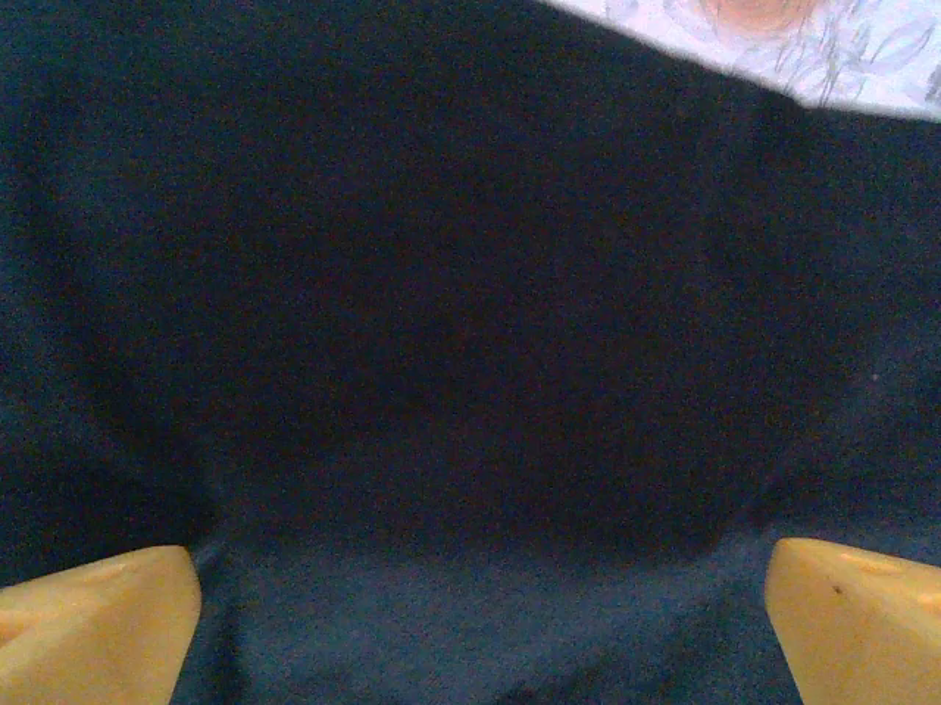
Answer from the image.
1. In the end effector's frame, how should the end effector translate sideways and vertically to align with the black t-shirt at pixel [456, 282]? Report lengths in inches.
It's 0.2 inches left and 1.0 inches up in the gripper's frame.
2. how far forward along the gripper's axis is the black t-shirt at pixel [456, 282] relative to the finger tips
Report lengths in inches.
About 2.8 inches, forward only.
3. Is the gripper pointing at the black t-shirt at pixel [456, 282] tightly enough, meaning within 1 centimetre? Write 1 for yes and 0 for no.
0
